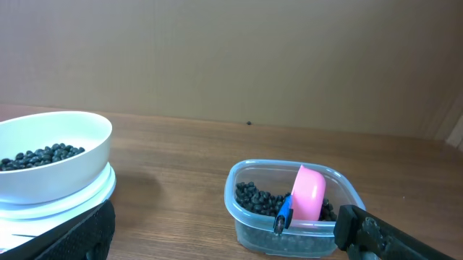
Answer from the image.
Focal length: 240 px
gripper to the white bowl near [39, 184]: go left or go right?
left

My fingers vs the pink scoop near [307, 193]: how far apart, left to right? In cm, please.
right by 9.1

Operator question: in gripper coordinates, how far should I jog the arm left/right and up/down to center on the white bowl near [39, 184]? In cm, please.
left by 20.9; down by 8.9

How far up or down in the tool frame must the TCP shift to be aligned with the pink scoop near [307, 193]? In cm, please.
down by 11.2

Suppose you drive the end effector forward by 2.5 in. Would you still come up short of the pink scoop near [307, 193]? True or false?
True

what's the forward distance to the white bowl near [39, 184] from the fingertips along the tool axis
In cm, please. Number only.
13.3

